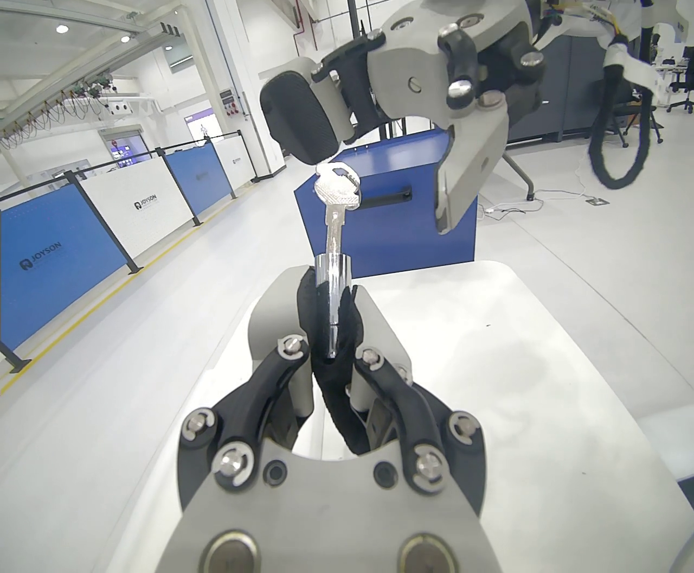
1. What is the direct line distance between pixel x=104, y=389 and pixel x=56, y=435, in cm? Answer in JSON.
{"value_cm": 31.0}
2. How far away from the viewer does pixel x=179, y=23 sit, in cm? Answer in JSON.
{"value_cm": 387.1}
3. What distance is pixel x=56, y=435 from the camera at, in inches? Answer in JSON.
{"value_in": 48.5}
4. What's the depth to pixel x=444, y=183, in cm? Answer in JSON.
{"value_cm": 9.3}
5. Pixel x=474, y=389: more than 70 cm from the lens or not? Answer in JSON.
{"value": false}
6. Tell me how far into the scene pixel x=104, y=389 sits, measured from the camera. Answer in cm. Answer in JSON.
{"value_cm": 145.0}
